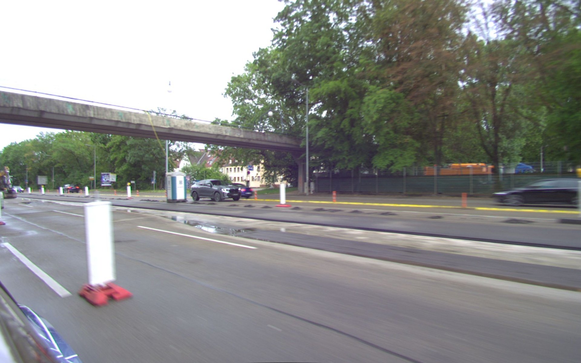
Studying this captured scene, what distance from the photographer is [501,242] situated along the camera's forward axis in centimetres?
685

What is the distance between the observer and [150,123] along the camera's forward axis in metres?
19.1

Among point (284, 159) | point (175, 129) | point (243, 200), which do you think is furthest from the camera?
point (284, 159)

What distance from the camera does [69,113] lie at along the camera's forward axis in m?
15.8

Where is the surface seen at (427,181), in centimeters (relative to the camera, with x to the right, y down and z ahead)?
(1163, 5, 2477)

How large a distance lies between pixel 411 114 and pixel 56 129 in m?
25.9

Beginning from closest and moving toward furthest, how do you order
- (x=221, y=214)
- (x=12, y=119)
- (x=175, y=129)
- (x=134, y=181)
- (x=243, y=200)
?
(x=221, y=214) → (x=12, y=119) → (x=175, y=129) → (x=243, y=200) → (x=134, y=181)

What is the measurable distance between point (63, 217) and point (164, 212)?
4584 millimetres

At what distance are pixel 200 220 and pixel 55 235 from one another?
15.6 ft

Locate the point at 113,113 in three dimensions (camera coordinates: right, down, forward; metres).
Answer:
(-9.99, -3.78, 17.54)

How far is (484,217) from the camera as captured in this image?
34.2ft

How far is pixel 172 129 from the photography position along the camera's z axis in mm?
20377

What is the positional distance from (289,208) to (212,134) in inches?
407

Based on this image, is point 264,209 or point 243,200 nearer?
point 264,209

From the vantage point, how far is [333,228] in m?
9.44

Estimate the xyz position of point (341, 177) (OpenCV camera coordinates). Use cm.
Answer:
(559, -34, 3031)

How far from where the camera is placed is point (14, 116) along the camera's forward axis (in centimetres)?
1447

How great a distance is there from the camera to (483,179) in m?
22.2

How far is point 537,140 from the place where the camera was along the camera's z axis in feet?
210

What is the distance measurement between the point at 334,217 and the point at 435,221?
344cm

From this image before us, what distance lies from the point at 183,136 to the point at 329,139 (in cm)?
1234

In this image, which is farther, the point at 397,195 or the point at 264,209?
the point at 397,195

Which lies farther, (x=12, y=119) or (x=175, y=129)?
(x=175, y=129)
